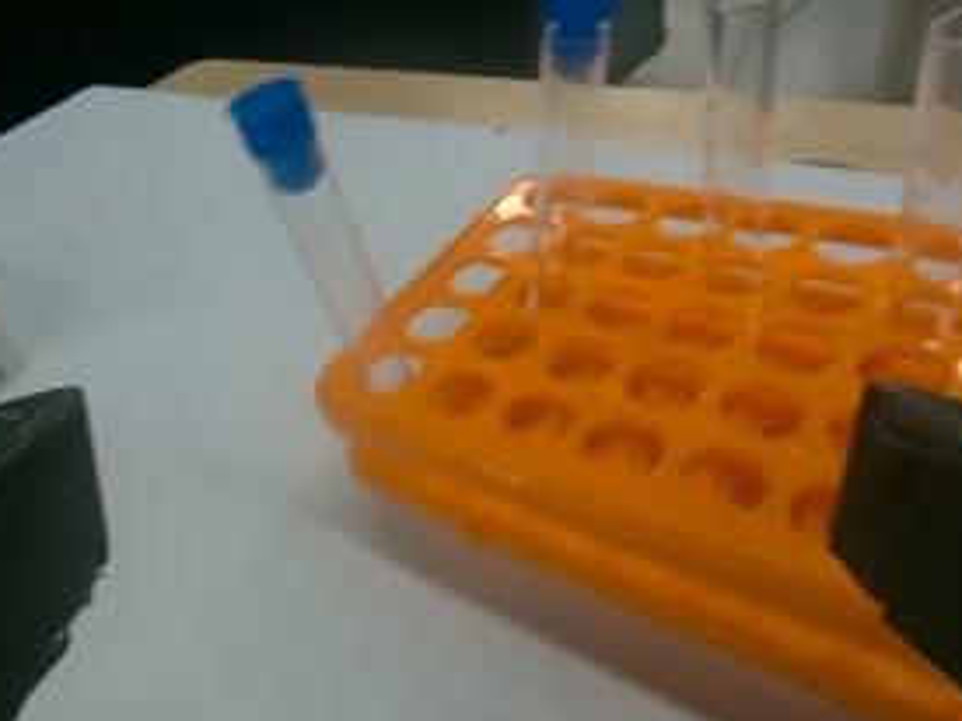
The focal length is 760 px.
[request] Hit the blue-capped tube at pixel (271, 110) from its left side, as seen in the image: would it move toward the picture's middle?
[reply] yes
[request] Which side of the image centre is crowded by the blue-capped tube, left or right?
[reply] left
